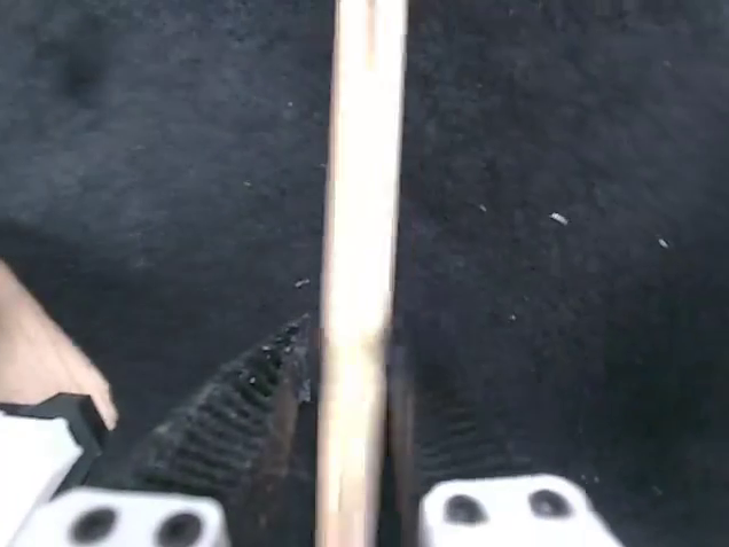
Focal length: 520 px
Does pixel (283,358) lie beyond 8 centimeters of the camera? Answer yes or no. -> Yes
How far back from the lens is pixel (73,197) (centimeters)? Roughly is fine. -> Approximately 12 centimeters
Which lies at the greater depth: pixel (539,284) or pixel (465,461)? -> Pixel (539,284)
From the camera, how far is pixel (211,43) (centimeters)? Roughly is fine. -> Approximately 12 centimeters
how far apart pixel (149,70) and pixel (539,284)
Give it in centimeters. Roughly is fine. -> Approximately 10 centimeters
How far into the scene is pixel (626,241), counting from the camera (centimeters)? Roughly is fine. -> Approximately 12 centimeters
